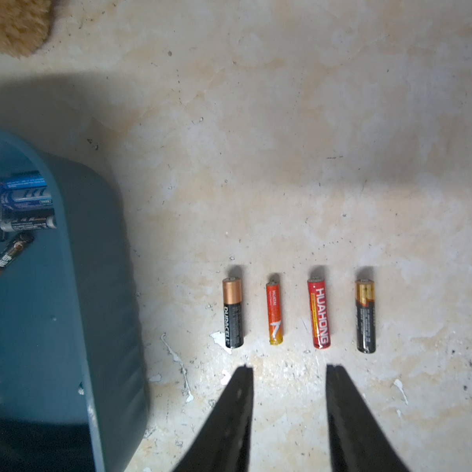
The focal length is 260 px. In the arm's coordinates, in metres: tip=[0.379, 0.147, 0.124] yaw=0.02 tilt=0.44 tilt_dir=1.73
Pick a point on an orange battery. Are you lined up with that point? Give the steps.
Orange battery: pixel (273, 309)
Going straight down, the gripper lands at: (292, 298)
Offset right in the image ≈ -0.013 m
Offset up in the image ≈ -0.006 m
Image right, in the arm's axes = (cos(yaw), sin(yaw)) = (cos(0.02), sin(0.02)) = (1.000, 0.020)
Image up, in the arm's axes = (-sin(yaw), cos(yaw)) = (-0.020, 1.000)
Move = offset right × image right + offset up × image up = -0.013 × (1.000, 0.020) + (-0.006) × (-0.020, 1.000) = (-0.013, -0.006) m
New position = tip + move = (0.379, 0.147) + (-0.013, -0.006) = (0.366, 0.141) m
Length of the move = √((-0.013)² + (-0.006)²) = 0.014 m
Lined up (within 0.02 m)? 0.014 < 0.02, so yes
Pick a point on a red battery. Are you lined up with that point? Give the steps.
Red battery: pixel (319, 314)
Going straight down, the gripper lands at: (292, 298)
Offset right in the image ≈ 0.020 m
Offset up in the image ≈ -0.007 m
Image right, in the arm's axes = (cos(yaw), sin(yaw)) = (cos(0.02), sin(0.02)) = (1.000, 0.020)
Image up, in the arm's axes = (-sin(yaw), cos(yaw)) = (-0.020, 1.000)
Move = offset right × image right + offset up × image up = 0.020 × (1.000, 0.020) + (-0.007) × (-0.020, 1.000) = (0.020, -0.007) m
New position = tip + move = (0.379, 0.147) + (0.020, -0.007) = (0.399, 0.140) m
Length of the move = √(0.020² + (-0.007)²) = 0.021 m
Lined up (within 0.02 m)? 0.021 ≥ 0.02, so no
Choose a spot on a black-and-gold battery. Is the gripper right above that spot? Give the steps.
Black-and-gold battery: pixel (365, 316)
Going straight down, the gripper lands at: (292, 298)
Offset right in the image ≈ 0.053 m
Offset up in the image ≈ -0.008 m
Image right, in the arm's axes = (cos(yaw), sin(yaw)) = (cos(0.02), sin(0.02)) = (1.000, 0.020)
Image up, in the arm's axes = (-sin(yaw), cos(yaw)) = (-0.020, 1.000)
Move = offset right × image right + offset up × image up = 0.053 × (1.000, 0.020) + (-0.008) × (-0.020, 1.000) = (0.053, -0.007) m
New position = tip + move = (0.379, 0.147) + (0.053, -0.007) = (0.432, 0.140) m
Length of the move = √(0.053² + (-0.007)²) = 0.053 m
Lined up (within 0.02 m)? 0.053 ≥ 0.02, so no
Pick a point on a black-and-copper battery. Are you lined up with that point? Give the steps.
Black-and-copper battery: pixel (232, 312)
Going straight down, the gripper lands at: (292, 298)
Offset right in the image ≈ -0.044 m
Offset up in the image ≈ -0.008 m
Image right, in the arm's axes = (cos(yaw), sin(yaw)) = (cos(0.02), sin(0.02)) = (1.000, 0.020)
Image up, in the arm's axes = (-sin(yaw), cos(yaw)) = (-0.020, 1.000)
Move = offset right × image right + offset up × image up = -0.044 × (1.000, 0.020) + (-0.008) × (-0.020, 1.000) = (-0.044, -0.009) m
New position = tip + move = (0.379, 0.147) + (-0.044, -0.009) = (0.335, 0.138) m
Length of the move = √((-0.044)² + (-0.009)²) = 0.045 m
Lined up (within 0.02 m)? 0.045 ≥ 0.02, so no
